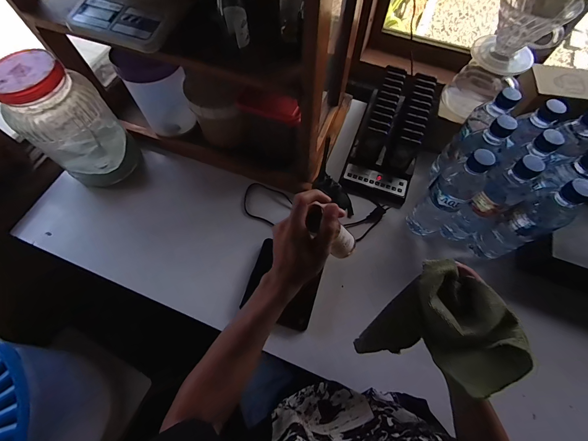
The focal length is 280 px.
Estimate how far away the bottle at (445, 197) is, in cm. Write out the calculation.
Endpoints: (491, 151), (411, 231)
Physical size ~ 20.0 cm
Size in the image = sqrt((491 - 411)**2 + (231 - 151)**2) = 113 px
Distance = focal length * physical size / size in the image = 280 * 20.0 / 113 = 49.6 cm
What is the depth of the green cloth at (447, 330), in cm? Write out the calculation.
Endpoints: (396, 295), (502, 390)
Physical size ~ 17.4 cm
Size in the image = sqrt((502 - 396)**2 + (390 - 295)**2) = 142 px
Distance = focal length * physical size / size in the image = 280 * 17.4 / 142 = 34.3 cm
